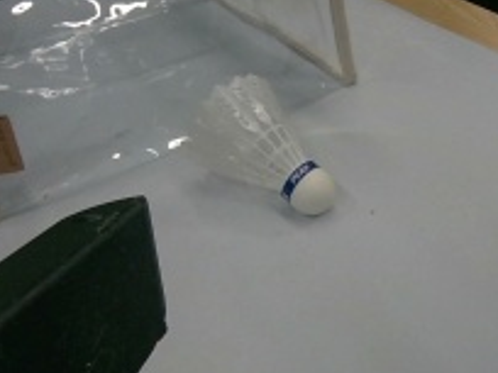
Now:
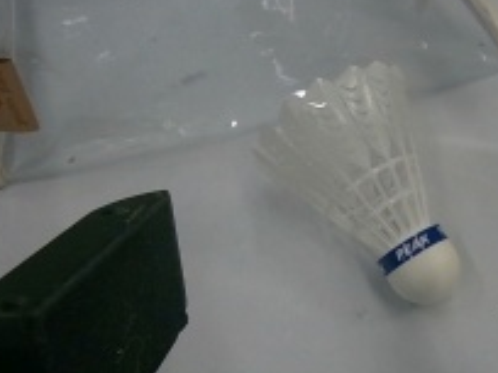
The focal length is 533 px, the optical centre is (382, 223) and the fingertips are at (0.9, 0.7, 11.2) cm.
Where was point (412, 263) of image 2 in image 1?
[301, 184]
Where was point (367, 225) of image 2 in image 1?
[268, 169]
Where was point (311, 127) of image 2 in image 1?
[217, 113]
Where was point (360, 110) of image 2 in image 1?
[246, 100]
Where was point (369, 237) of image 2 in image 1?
[271, 178]
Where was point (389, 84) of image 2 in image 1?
[261, 85]
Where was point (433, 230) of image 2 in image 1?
[310, 163]
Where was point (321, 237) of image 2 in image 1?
[242, 199]
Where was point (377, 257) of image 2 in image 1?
[280, 191]
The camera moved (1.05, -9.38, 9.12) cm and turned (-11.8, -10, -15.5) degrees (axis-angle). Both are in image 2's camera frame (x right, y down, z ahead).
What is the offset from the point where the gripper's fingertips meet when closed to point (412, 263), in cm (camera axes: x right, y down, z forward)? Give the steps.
Same point in image 1: (301, 184)
Lens distortion: small
Without the rotation = (301, 184) rotated by (11.8, 10, 15.5) degrees = (421, 64)
Shift in y = 64 - 263 = -199 px
Pixels from centre = 64 - 223 = -159 px
Depth = (focal length · move down - pixels from centre · move ahead) / shift = (533 · (-9.38) - (-159) · 9.12) / (-199) = (-4999.54 - (-1450.08)) / (-199) = -3549.46 / (-199) = 17.8 cm
Right of the camera = (x - centre x) · depth / focal length = (412 - 382) · 17.8 / 533 = 1.0 cm
Down from the camera = (y - centre y) · depth / focal length = (263 - 223) · 17.8 / 533 = 1.3 cm
From the fingertips = (right, down, depth) - fingertips = (1.0, 1.3, 17.8) - (0.9, 0.7, 11.2) = (0.1, 0.6, 6.6) cm
Would the fingertips close on that exact spot? no
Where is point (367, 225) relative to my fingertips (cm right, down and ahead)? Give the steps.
Same point in image 1: (268, 169)
Lens distortion: small
Without the rotation = (268, 169) rotated by (11.8, 10, 15.5) degrees = (393, 40)
Shift in y = 40 - 225 = -185 px
Pixels from centre = 40 - 223 = -183 px
Depth = (focal length · move down - pixels from centre · move ahead) / shift = (533 · (-9.38) - (-183) · 9.12) / (-185) = (-4999.54 - (-1668.96)) / (-185) = -3330.58 / (-185) = 18.0 cm
Right of the camera = (x - centre x) · depth / focal length = (367 - 382) · 18.0 / 533 = -0.5 cm
Down from the camera = (y - centre y) · depth / focal length = (225 - 223) · 18.0 / 533 = 0.1 cm
From the fingertips = (right, down, depth) - fingertips = (-0.5, 0.1, 18.0) - (0.9, 0.7, 11.2) = (-1.4, -0.6, 6.8) cm
Would the fingertips close on that exact spot? no
